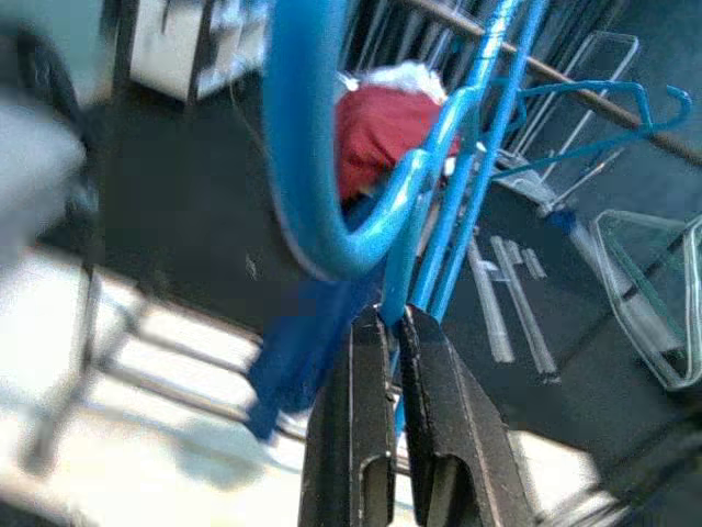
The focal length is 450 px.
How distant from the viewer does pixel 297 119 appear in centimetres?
6.9

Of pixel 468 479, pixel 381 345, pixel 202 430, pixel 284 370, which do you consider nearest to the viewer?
pixel 468 479

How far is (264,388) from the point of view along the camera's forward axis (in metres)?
0.777

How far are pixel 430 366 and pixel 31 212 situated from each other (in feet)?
3.757

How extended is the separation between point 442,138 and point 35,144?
1.052 metres

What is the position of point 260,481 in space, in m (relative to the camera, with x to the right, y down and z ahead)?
(-0.190, 0.473, 0.927)

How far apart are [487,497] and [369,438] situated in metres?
0.018

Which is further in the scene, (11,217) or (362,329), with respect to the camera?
(11,217)

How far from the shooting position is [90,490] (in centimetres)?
79.2

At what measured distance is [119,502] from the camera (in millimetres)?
796

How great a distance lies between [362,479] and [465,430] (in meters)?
0.019

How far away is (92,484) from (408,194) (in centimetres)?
96.0

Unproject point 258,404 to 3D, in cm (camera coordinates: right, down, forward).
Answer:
(-17.0, 27.3, 81.4)

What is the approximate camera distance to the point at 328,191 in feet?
0.232

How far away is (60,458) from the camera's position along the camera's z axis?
0.807m

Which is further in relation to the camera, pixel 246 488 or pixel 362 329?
pixel 246 488

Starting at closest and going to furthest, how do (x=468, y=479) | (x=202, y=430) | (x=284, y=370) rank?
1. (x=468, y=479)
2. (x=284, y=370)
3. (x=202, y=430)

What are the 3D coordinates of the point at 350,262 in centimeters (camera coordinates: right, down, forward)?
(0.0, 0.1, 7.1)

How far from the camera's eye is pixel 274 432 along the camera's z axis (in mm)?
832

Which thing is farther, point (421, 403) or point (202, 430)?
point (202, 430)

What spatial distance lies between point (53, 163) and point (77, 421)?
524 mm

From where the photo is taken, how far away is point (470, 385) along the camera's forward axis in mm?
83

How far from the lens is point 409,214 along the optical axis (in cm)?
9.0
